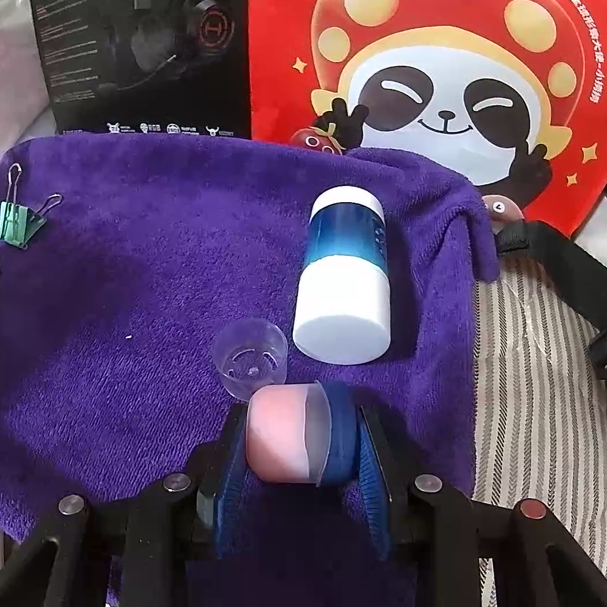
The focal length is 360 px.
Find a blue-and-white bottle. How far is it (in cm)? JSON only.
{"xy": [345, 278], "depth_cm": 12.1}
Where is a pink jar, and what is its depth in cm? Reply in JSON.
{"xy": [281, 435], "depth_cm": 10.4}
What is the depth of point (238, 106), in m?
0.201
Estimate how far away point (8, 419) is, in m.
0.114
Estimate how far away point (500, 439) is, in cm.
13.0
